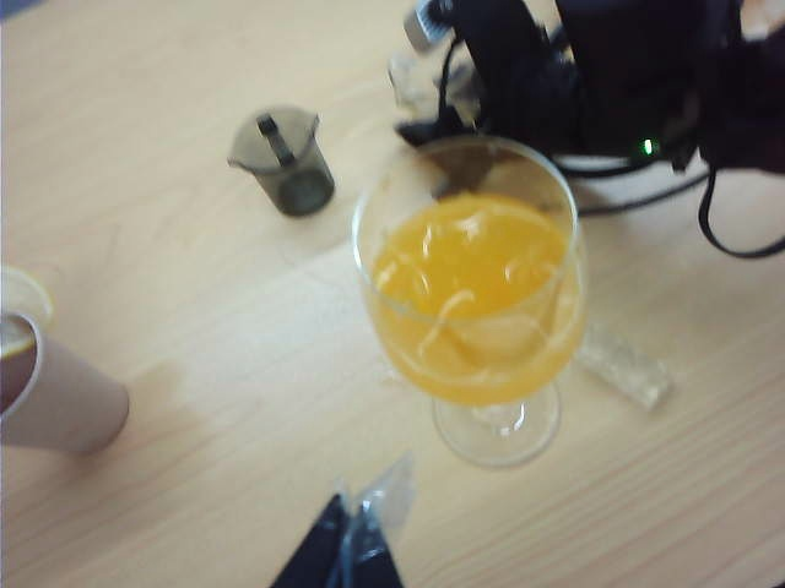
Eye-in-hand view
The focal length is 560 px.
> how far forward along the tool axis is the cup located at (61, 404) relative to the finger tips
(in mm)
184mm
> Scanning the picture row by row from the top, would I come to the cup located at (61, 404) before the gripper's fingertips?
Yes
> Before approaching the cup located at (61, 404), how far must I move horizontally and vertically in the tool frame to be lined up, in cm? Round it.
Left 19cm; down 13cm
